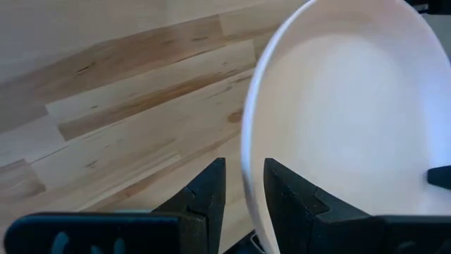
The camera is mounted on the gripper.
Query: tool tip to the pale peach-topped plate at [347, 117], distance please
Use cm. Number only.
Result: 9.9
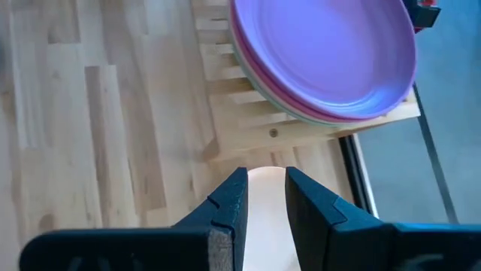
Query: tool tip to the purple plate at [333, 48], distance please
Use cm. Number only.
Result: 18.1
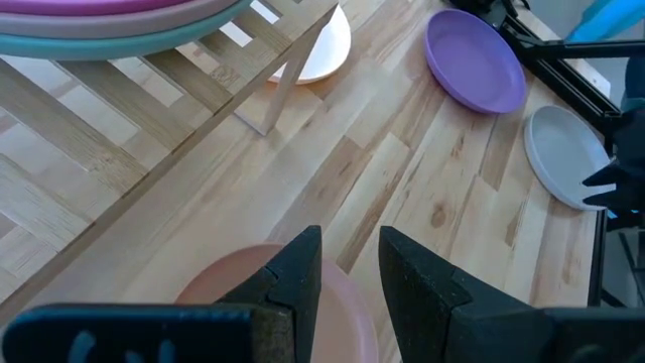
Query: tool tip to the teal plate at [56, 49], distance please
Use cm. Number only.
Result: 12.4
